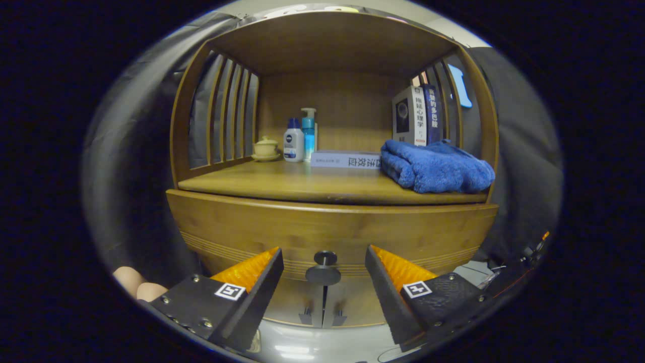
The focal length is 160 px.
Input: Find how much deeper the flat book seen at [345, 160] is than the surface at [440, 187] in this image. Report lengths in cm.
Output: 18.6
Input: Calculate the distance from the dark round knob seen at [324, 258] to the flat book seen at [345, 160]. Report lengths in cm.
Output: 25.1
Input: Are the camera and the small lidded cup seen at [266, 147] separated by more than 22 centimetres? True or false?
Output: True
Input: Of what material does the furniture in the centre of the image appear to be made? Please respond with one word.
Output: Wood
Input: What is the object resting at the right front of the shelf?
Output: It is a folded blue towel.
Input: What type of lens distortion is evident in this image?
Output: The image exhibits strong fisheye distortion, with a curved view surrounded by black borders.
